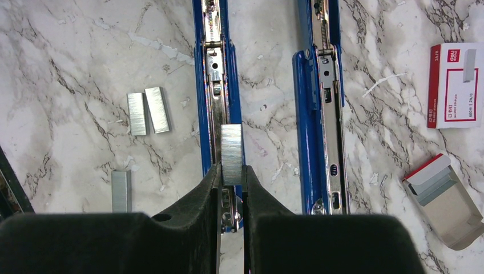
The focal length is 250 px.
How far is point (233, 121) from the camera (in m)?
0.188
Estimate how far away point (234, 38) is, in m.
0.196
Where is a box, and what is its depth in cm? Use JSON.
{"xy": [456, 85], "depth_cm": 19.9}
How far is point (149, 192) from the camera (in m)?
0.205
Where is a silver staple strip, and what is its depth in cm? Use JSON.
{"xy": [138, 128], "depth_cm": 19.3}
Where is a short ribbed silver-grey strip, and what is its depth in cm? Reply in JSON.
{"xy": [230, 141], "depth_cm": 14.6}
